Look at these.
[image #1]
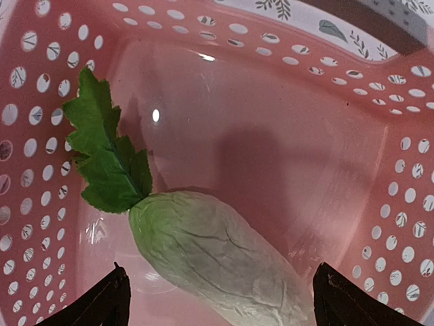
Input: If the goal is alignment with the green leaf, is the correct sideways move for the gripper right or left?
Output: left
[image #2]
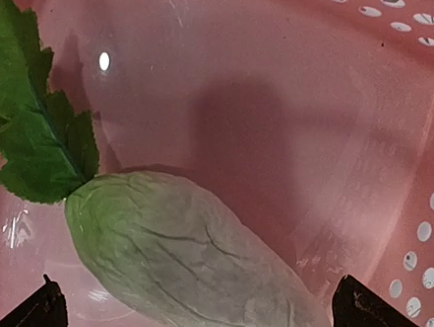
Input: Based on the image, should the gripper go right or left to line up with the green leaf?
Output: left
